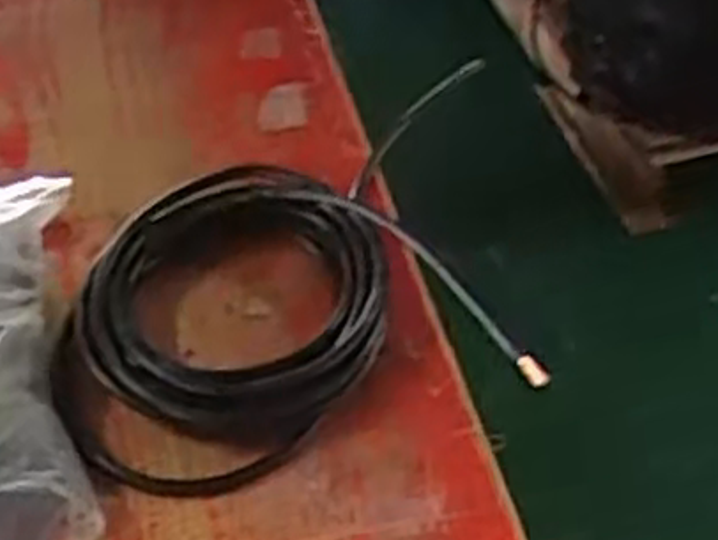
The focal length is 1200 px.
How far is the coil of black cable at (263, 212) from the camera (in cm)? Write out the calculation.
Opposite edges: (483, 63), (102, 482)
Actual size: about 42.3 cm
Size in the image = sqrt((483 - 102)^2 + (482 - 63)^2) = 566 px
Distance from the camera = focal length * actual size / size in the image = 1200 * 42.3 / 566 = 89.7 cm
